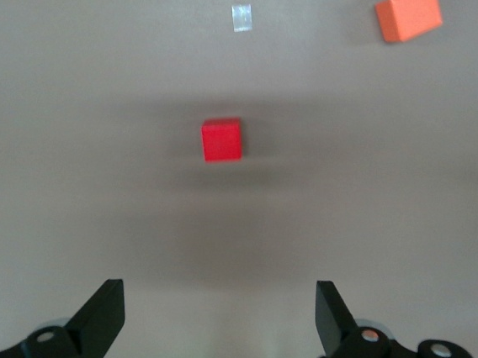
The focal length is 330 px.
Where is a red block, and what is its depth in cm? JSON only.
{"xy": [220, 134], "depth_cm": 41.7}
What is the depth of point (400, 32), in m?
0.378
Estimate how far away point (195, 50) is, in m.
0.431
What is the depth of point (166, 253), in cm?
53.9
